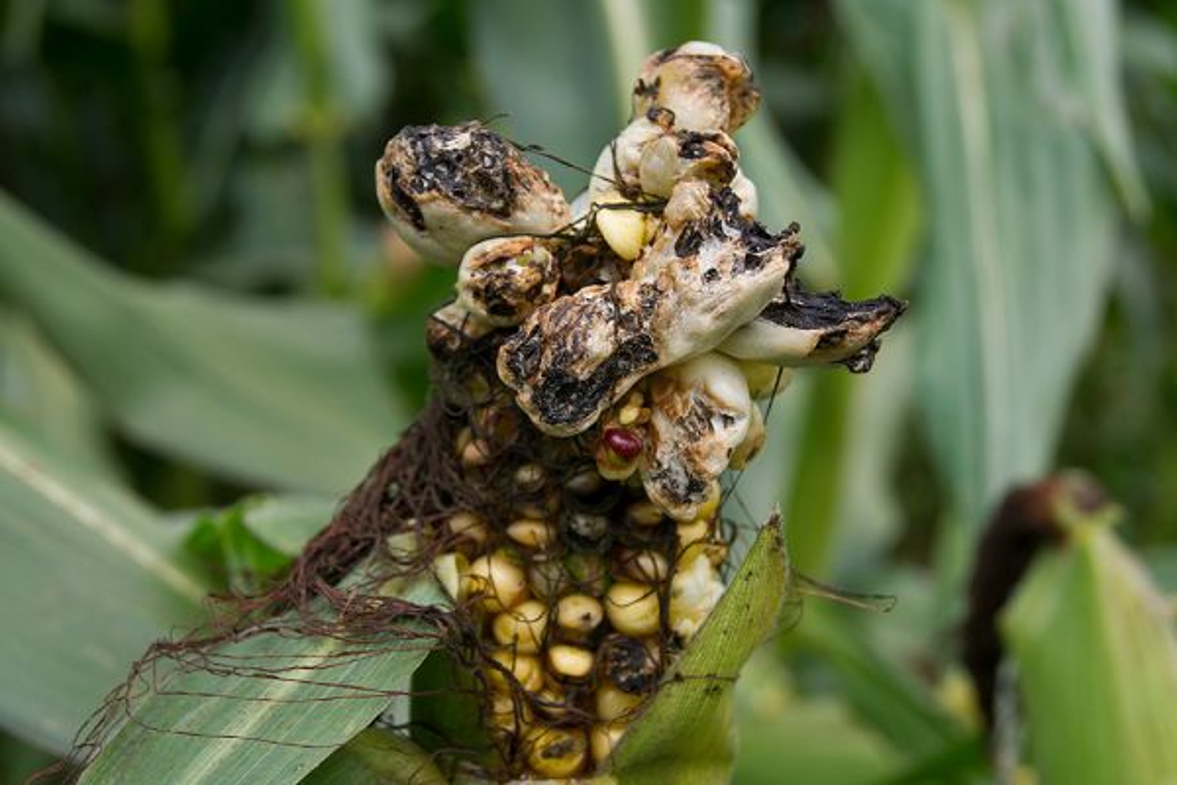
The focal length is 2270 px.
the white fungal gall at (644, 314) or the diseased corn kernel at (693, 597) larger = white fungal gall
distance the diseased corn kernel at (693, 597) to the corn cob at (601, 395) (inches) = 2
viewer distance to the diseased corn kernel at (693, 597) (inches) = 16
